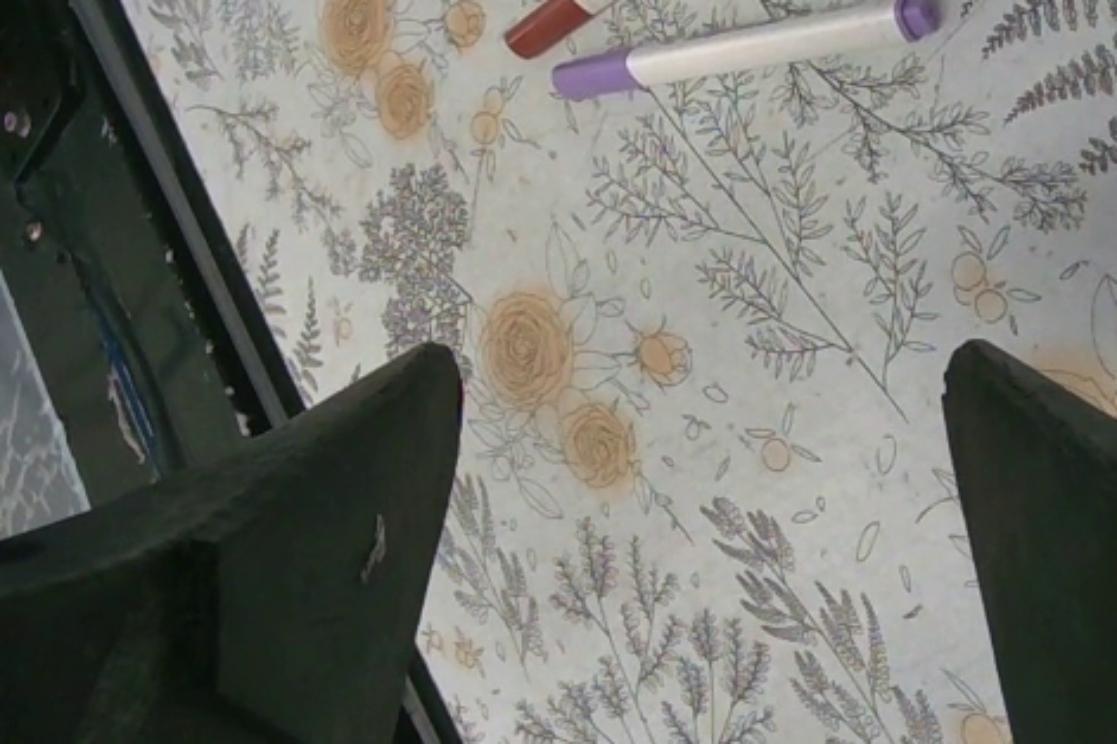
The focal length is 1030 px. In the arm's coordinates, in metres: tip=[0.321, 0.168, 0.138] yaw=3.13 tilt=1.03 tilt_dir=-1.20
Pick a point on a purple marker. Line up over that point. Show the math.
Purple marker: pixel (888, 24)
Where the gripper would land: (982, 327)
Gap right in the image ~ -0.020 m
Gap up in the image ~ 0.079 m
Image right, in the arm's axes = (cos(yaw), sin(yaw)) = (cos(3.13), sin(3.13)) = (-1.000, 0.012)
Image up, in the arm's axes = (-sin(yaw), cos(yaw)) = (-0.012, -1.000)
Move = gap right * image right + gap up * image up = -0.020 * (-1.000, 0.012) + 0.079 * (-0.012, -1.000) = (0.019, -0.079) m
Goal = tip + move = (0.321, 0.168) + (0.019, -0.079) = (0.340, 0.089) m
Length of the move = sqrt(0.019**2 + (-0.079)**2) = 0.081 m
Already lined up (within 0.02 m)? 0.081 >= 0.02, so no
